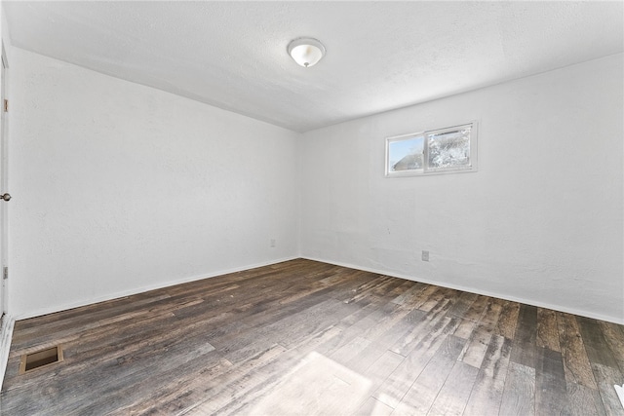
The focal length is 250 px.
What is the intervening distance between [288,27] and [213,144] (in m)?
2.13

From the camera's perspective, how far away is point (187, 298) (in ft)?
9.12

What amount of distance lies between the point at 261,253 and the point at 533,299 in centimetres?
362

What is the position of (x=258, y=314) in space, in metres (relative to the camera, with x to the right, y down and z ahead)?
(-0.51, 1.01, 2.42)

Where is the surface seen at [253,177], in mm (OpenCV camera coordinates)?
(-972, -498, 4184)

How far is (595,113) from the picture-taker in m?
2.41

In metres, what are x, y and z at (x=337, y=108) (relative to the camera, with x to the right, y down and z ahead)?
(0.37, -1.44, 3.67)

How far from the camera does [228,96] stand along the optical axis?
3.28 m

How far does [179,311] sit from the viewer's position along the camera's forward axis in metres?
2.46

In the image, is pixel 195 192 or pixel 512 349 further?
pixel 195 192

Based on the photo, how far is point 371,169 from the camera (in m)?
4.02

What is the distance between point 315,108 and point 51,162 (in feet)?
9.86

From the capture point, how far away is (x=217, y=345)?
6.17ft

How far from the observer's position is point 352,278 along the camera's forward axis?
11.9 feet

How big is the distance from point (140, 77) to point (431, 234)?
397 cm

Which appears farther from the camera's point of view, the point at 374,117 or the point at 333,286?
the point at 374,117

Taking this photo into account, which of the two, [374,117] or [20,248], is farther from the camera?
[374,117]

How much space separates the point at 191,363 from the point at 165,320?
0.81 meters

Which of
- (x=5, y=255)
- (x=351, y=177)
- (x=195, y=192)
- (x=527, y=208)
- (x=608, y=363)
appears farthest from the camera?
(x=351, y=177)

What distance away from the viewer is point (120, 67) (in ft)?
8.46

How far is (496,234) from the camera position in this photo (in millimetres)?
2928

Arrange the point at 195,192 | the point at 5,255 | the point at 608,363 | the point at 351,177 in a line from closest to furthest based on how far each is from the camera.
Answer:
1. the point at 608,363
2. the point at 5,255
3. the point at 195,192
4. the point at 351,177

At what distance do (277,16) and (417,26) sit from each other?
3.52 ft
